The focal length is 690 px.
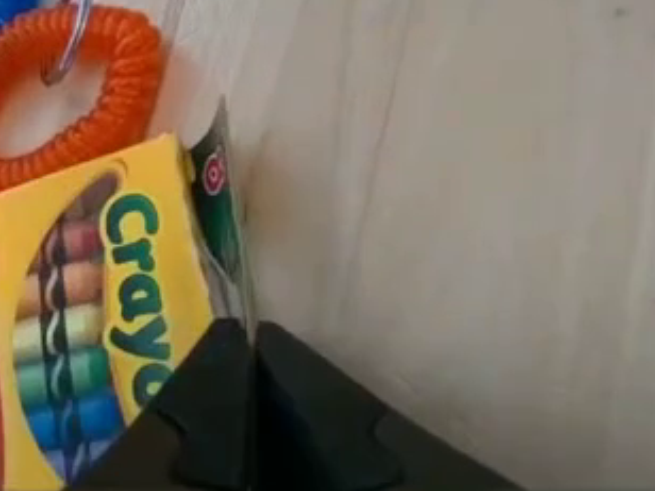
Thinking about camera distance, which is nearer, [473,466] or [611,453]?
[473,466]

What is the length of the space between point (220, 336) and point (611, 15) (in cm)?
6.8

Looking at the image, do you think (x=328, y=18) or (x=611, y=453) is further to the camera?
(x=328, y=18)

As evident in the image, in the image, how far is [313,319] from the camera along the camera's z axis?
103mm

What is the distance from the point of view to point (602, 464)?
0.088m

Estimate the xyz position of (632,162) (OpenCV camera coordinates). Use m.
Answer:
(0.037, -0.010, 0.094)

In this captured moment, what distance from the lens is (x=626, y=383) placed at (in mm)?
89

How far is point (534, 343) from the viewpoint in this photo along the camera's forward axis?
0.306 ft

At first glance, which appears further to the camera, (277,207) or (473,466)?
(277,207)

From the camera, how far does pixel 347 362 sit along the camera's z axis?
0.328 ft

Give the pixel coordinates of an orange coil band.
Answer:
(43, 90)

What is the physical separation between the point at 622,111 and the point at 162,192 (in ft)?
0.205

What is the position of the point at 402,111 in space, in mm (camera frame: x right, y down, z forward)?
(10, -20, 106)

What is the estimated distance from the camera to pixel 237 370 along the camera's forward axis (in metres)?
0.085

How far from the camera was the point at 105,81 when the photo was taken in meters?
0.120

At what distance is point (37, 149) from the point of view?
11.9 cm

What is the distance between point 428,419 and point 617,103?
4.7 centimetres

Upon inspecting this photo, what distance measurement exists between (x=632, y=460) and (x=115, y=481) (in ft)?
0.198
